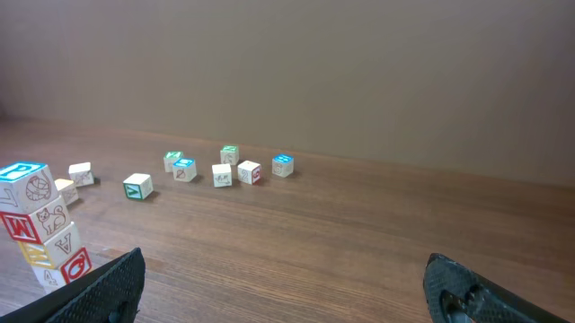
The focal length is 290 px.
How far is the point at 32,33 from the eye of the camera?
0.714m

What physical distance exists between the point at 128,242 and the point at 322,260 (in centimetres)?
24.8

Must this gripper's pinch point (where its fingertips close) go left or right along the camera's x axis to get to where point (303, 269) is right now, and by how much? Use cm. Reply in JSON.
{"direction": "right", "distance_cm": 2.2}

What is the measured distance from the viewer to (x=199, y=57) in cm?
62.5

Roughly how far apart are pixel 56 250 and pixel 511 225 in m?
0.563

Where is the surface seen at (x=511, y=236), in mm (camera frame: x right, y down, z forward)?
(317, 106, 403)

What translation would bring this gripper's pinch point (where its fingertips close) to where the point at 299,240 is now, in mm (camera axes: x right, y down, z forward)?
(20, 71, 290)

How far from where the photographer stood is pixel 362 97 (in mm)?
568

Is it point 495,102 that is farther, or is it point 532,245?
point 495,102

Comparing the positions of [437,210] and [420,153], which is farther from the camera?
[420,153]

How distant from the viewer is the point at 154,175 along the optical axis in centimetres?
53.5

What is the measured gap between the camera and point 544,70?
471mm

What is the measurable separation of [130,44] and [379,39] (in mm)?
538

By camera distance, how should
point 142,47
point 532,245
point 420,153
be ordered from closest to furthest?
1. point 532,245
2. point 420,153
3. point 142,47

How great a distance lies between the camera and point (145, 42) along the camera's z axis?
644 millimetres

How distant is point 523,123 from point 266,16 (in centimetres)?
50.5

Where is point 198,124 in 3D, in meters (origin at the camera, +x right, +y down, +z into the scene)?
(-0.207, -0.088, 0.696)

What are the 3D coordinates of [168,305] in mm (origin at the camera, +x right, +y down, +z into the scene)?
(-117, 146, 292)

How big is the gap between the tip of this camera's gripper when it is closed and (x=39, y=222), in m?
0.243

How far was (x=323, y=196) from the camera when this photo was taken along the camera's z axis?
1.594 ft

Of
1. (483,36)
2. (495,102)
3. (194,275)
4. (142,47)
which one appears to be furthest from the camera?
(142,47)

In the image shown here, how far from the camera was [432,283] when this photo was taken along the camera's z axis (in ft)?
0.295

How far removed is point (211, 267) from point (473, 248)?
33.6cm

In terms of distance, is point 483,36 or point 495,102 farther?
point 495,102

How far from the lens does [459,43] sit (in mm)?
487

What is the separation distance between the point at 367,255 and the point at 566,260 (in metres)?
0.252

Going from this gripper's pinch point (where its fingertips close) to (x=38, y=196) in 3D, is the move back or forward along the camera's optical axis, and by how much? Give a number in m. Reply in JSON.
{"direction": "forward", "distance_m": 0.135}
